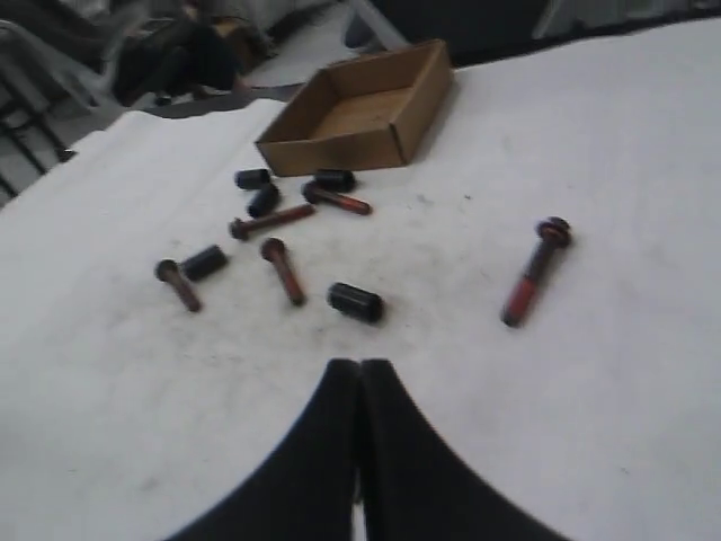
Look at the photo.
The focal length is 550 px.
**Question:** Work out how far the spot at x=701, y=510 is from the camera's viewpoint.
**Answer:** Roughly 210 mm from the viewpoint.

**Question:** Depth-wise, how much farther is the lone bolt at x=537, y=272 than the spot at x=655, y=500?
**Answer:** 99 mm farther.

**Question:** Can you tell how far the sleeve at x=355, y=300 is from the camera?
**Answer:** Around 345 mm.

**Question:** Any idea how far the spot at x=406, y=441 is from the spot at x=305, y=130?
**Answer:** That's roughly 522 mm.

**Question:** Tell me if the spot at x=523, y=251 is beyond 250 mm from the camera.
**Answer:** yep

**Question:** Where along the depth axis is the spot at x=472, y=194, counting from the camera?
**Answer:** Close to 407 mm.

**Question:** What's the distance to the spot at x=321, y=415 from the camera position?
**Answer:** Around 91 mm.

**Question:** Any idea how far the sleeve at x=355, y=300 is from the lone bolt at x=537, y=272?
**Answer:** approx 110 mm

